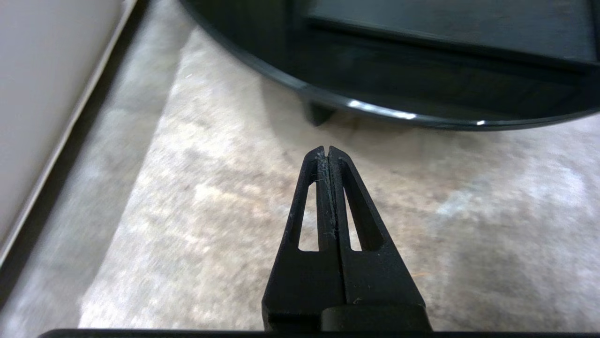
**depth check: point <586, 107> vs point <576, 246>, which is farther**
point <576, 246>

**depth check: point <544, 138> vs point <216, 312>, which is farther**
point <544, 138>

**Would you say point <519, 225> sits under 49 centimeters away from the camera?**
no

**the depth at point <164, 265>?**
71.5 centimeters

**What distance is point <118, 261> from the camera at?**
72.8 centimeters

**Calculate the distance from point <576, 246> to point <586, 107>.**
53.6 centimeters

